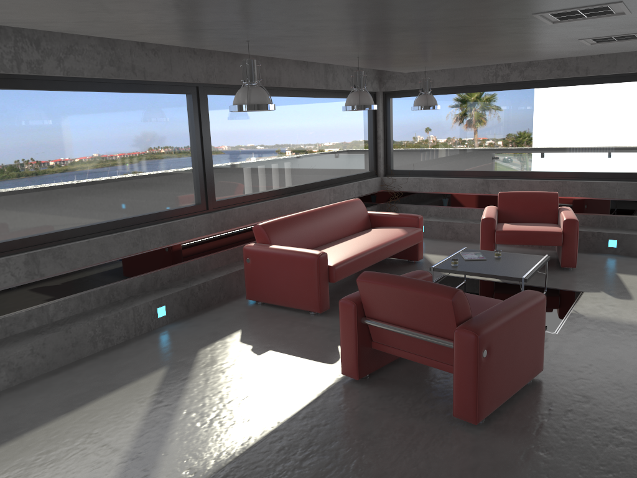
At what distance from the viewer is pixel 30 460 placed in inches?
134

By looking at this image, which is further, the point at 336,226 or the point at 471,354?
the point at 336,226

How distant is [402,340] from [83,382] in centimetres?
257

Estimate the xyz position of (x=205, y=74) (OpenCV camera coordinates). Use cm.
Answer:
(-128, -187, 626)

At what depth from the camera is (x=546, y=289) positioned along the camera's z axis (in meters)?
6.16

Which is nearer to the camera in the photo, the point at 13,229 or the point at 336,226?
the point at 13,229

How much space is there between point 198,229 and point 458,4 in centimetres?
395

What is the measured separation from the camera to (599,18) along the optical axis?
4.12 m

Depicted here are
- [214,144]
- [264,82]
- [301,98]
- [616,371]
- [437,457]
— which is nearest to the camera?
[437,457]

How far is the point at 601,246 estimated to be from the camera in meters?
7.78

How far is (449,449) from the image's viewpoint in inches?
131

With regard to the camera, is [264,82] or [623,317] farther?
[264,82]

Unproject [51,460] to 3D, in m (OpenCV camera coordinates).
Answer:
(-1.64, 1.36, 3.38)

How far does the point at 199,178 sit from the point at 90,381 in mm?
2768

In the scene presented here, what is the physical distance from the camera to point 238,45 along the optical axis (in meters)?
4.77

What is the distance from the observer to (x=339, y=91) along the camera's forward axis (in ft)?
28.6

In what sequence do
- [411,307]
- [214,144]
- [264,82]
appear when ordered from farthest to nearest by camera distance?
[264,82] > [214,144] > [411,307]

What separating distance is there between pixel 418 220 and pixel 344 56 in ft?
8.44

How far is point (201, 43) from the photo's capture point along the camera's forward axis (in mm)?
4549

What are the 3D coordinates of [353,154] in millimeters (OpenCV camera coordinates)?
(598, -1444, 9379)

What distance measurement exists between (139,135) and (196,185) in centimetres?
95

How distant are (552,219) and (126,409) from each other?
607cm

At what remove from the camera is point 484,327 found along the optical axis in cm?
346
